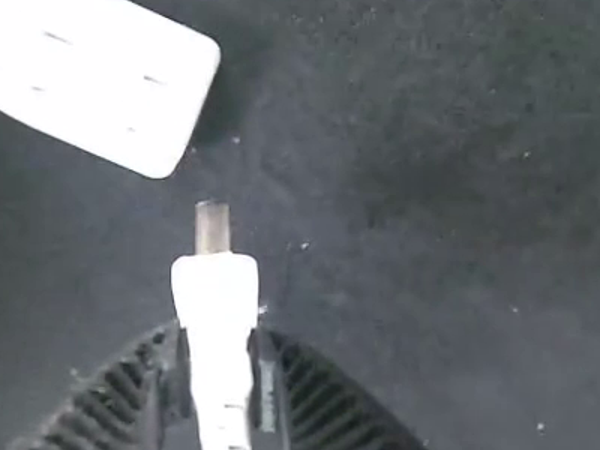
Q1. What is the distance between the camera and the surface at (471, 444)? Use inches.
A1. About 8 in.

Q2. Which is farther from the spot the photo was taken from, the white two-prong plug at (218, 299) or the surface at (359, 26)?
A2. The surface at (359, 26).

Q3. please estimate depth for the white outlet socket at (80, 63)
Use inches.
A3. About 5 in.

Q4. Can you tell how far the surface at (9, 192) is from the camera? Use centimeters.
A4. About 17 cm.

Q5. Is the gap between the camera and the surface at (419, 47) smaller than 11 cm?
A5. No.

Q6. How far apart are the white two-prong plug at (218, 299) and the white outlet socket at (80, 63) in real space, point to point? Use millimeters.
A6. About 57 mm.

